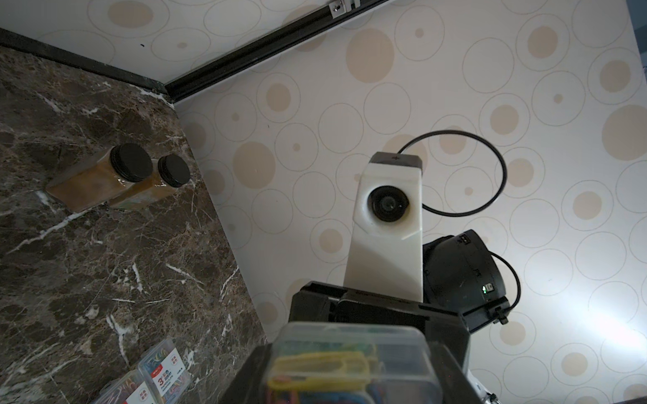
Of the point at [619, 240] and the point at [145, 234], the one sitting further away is the point at [619, 240].
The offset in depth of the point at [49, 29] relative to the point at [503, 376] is -22.7 centimetres.
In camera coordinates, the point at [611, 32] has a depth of 51.1 centimetres.
